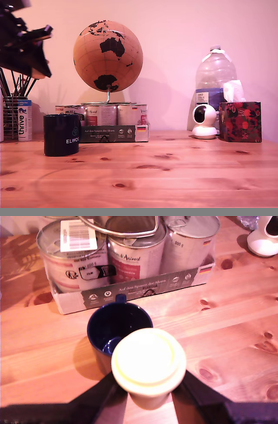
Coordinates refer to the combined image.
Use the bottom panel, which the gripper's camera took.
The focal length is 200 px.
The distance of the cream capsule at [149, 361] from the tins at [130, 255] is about 24.8 cm.
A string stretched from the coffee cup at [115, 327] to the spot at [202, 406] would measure 24.0 cm.
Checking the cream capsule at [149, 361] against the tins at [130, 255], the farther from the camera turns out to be the tins.
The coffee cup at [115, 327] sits 30.5 cm from the camera.
